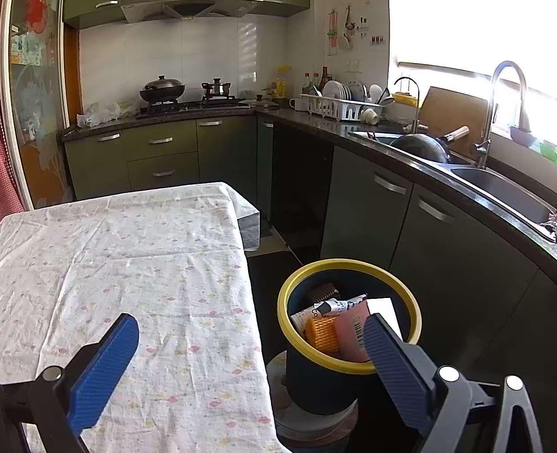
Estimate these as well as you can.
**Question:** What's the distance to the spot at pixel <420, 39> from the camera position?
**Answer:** 3.4 ft

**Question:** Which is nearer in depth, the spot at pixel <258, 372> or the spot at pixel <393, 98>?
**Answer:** the spot at pixel <258, 372>

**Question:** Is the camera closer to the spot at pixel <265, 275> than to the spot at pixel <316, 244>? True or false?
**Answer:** false

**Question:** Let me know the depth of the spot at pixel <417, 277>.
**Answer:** 2.3 ft

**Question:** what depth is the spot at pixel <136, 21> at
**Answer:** 4.7 ft

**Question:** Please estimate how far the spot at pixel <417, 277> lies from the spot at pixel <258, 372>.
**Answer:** 2.0 ft

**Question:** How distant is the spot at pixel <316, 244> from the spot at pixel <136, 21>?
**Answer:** 6.8 ft

